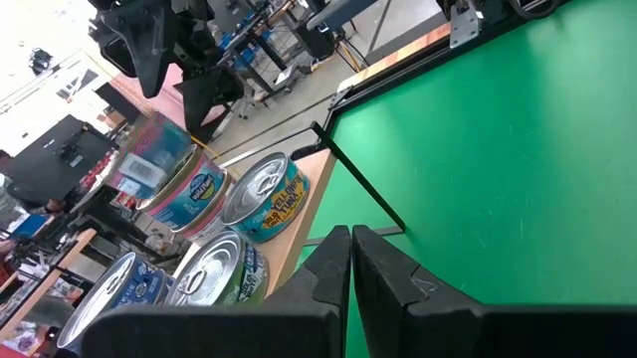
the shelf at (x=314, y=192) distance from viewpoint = 11.4 in
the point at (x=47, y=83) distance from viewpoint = 158.9 in
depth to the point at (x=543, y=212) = 11.7 in
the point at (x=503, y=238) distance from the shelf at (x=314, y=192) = 7.4 in
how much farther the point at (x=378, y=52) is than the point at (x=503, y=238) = 110.2 in
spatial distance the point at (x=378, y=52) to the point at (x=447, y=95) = 111.5 in
